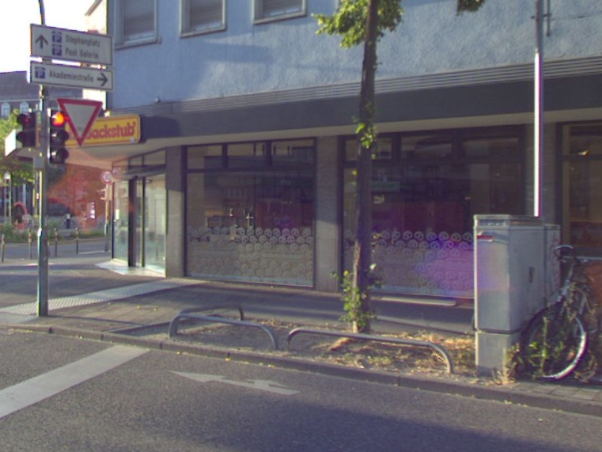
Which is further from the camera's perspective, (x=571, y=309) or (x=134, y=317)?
(x=134, y=317)

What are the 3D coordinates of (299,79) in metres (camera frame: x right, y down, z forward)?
(-0.06, -2.59, 14.46)

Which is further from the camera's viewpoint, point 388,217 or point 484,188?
point 484,188

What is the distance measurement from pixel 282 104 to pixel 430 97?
394 cm

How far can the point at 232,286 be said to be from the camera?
15.2 metres

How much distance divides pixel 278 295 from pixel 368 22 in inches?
242

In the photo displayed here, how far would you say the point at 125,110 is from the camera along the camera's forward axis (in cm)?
1659

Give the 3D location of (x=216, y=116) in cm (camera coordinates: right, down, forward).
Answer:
(-144, -180, 1328)

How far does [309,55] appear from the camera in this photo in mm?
14365

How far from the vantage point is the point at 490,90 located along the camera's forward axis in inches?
432

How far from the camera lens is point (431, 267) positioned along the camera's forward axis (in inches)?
526

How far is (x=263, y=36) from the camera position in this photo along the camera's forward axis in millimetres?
14851

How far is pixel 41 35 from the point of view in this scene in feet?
37.2

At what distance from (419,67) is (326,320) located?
4400 millimetres

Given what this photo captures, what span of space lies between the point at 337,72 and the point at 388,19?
130 inches

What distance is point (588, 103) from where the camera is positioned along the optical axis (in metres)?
10.4

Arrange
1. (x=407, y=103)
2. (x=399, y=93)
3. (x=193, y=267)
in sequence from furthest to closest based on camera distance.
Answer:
(x=193, y=267) → (x=399, y=93) → (x=407, y=103)

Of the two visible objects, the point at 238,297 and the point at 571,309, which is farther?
the point at 238,297

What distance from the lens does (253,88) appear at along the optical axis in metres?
15.0

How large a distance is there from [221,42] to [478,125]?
5.59m

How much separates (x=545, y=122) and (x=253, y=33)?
19.0 feet

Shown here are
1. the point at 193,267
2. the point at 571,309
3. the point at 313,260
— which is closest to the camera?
the point at 571,309

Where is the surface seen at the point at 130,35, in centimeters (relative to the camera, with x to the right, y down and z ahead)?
(-373, -406, 1683)
